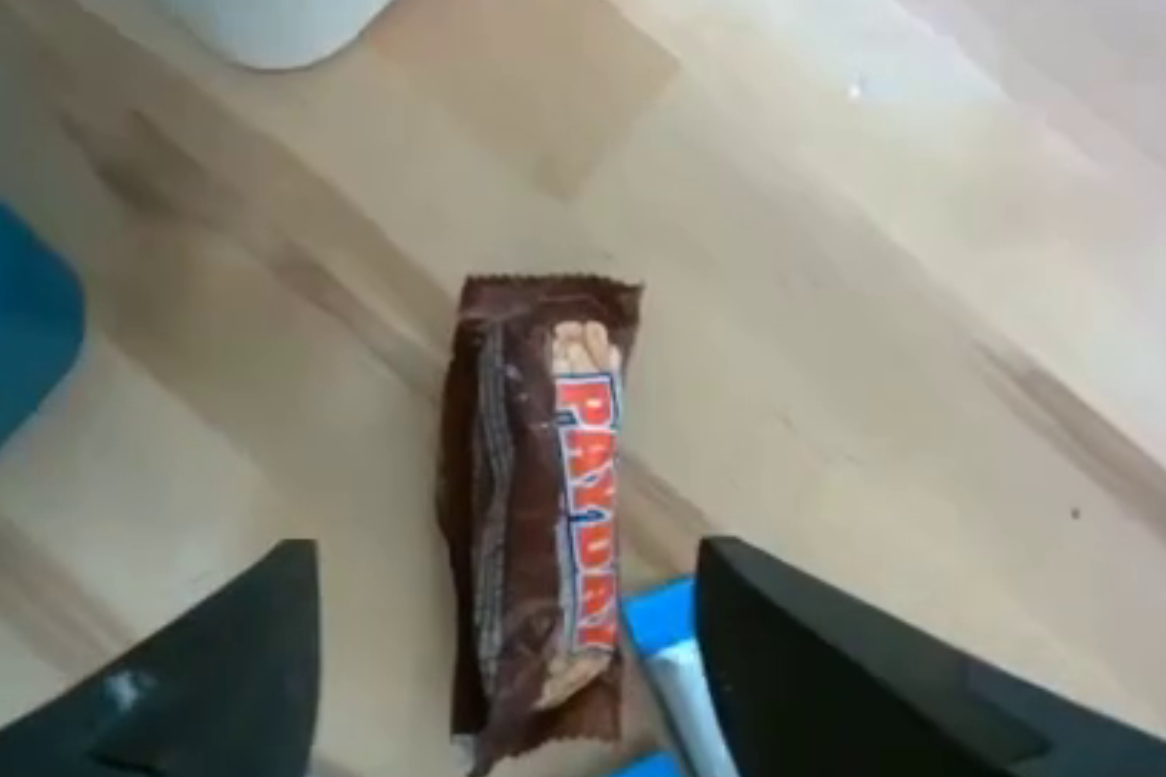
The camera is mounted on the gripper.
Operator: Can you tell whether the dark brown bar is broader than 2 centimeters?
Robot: Yep.
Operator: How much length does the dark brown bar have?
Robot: 9.6 centimeters.
